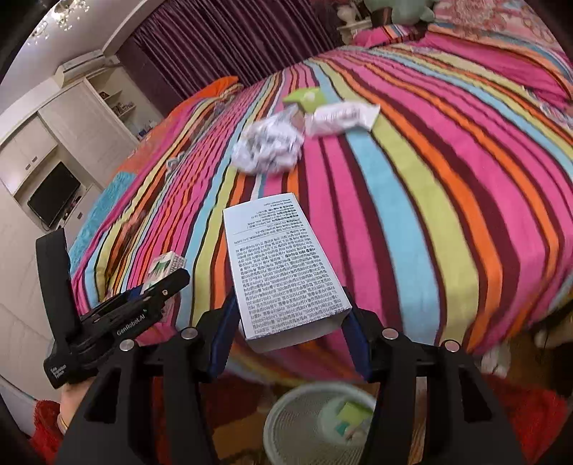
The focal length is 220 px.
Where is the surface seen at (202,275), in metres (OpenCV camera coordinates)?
(-0.115, 0.052, 0.267)

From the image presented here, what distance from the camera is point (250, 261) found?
0.107 meters

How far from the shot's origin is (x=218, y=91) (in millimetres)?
1199

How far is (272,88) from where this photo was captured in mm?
821

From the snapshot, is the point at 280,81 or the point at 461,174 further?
the point at 280,81

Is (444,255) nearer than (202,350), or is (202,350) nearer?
(202,350)

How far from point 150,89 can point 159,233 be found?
11.046 feet

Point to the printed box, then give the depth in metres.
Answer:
[283,272], 0.101 metres

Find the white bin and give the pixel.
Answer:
(304,426)

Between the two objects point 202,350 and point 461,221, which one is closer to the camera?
point 202,350

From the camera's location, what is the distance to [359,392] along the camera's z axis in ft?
0.994

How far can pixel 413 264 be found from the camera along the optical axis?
153 mm

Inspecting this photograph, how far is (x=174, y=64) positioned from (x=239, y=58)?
954 mm

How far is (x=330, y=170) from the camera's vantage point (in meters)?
0.260

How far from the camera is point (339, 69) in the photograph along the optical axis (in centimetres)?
58.1

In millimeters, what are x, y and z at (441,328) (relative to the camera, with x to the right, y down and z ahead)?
(130, 80, 144)

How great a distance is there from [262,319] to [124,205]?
71.4 cm

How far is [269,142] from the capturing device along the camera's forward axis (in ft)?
0.905

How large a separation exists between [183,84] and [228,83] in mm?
1804
